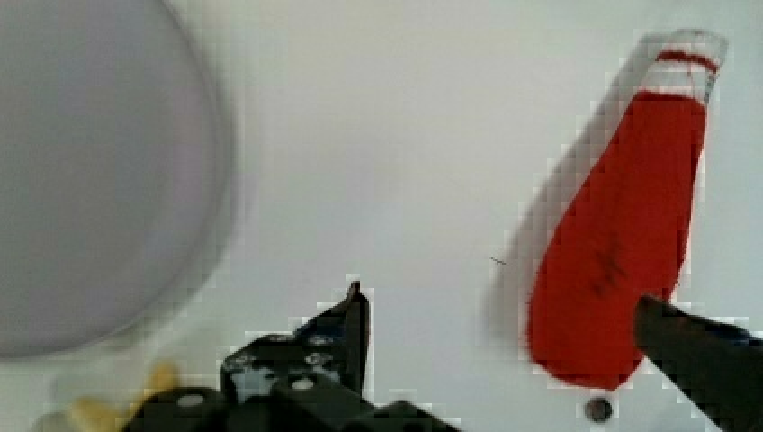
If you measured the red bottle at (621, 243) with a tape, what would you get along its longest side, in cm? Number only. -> 18.0
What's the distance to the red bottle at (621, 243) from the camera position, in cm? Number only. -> 26.2
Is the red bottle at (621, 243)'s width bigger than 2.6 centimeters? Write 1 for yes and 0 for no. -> 1
